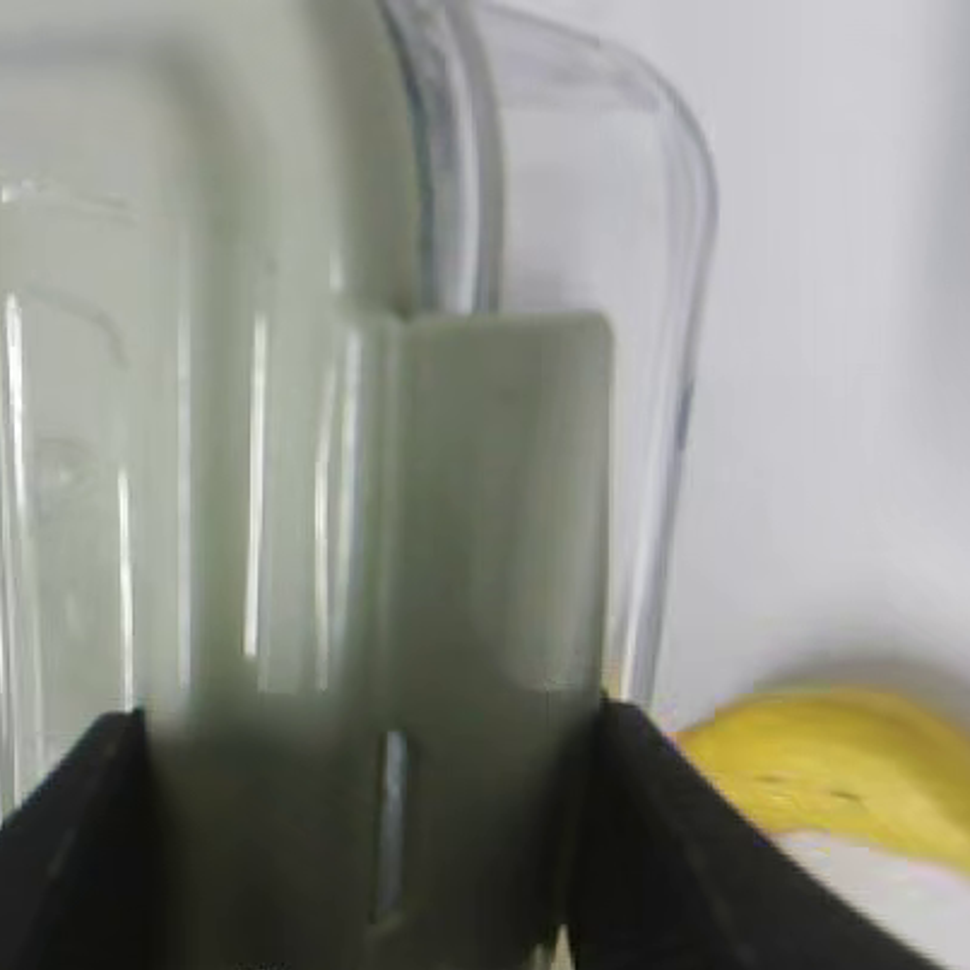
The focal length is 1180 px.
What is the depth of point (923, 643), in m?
0.30
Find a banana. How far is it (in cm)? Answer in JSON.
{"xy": [853, 764], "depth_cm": 28.1}
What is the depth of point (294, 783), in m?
0.09
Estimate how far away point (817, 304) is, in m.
0.33
